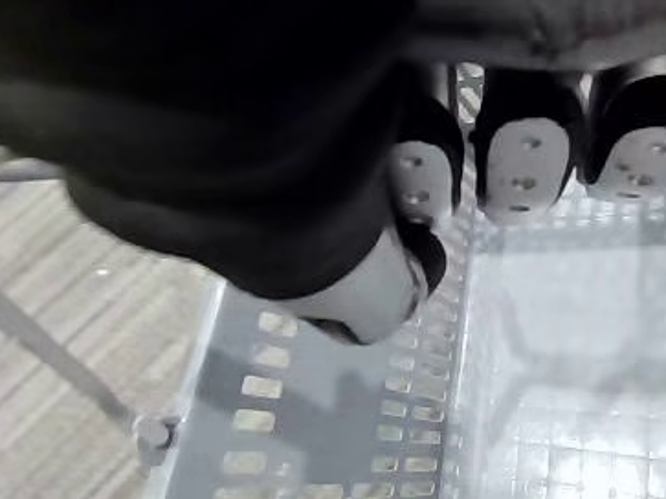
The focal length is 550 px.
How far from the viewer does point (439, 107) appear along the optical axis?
0.311 ft

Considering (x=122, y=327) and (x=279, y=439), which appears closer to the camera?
(x=279, y=439)

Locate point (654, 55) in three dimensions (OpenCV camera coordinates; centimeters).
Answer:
(3.6, -2.2, 5.7)

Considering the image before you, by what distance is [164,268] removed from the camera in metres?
0.92

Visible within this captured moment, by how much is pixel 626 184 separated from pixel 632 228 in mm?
250

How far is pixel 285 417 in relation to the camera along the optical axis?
9.19 inches

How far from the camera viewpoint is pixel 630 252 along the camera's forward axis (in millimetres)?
309

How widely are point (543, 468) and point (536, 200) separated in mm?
246

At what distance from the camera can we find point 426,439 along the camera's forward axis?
313mm

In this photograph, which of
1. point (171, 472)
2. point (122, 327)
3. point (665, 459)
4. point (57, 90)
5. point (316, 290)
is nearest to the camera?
point (57, 90)

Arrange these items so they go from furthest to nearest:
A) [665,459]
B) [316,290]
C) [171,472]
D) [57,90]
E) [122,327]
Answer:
[122,327], [665,459], [171,472], [316,290], [57,90]

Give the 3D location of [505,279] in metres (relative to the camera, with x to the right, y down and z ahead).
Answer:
(0.111, 0.020, 0.344)

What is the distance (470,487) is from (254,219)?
29.1 cm

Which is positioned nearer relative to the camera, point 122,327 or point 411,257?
point 411,257

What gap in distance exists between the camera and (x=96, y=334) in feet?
2.91

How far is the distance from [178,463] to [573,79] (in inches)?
6.81

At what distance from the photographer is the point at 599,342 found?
30.4cm

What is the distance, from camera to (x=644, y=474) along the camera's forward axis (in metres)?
0.27

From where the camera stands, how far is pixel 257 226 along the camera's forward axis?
6.6cm

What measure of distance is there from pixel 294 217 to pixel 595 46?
0.128 feet

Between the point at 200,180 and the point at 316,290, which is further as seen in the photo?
the point at 316,290

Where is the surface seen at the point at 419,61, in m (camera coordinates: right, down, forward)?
(0.011, -0.024, 0.068)

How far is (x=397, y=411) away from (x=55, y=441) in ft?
2.18
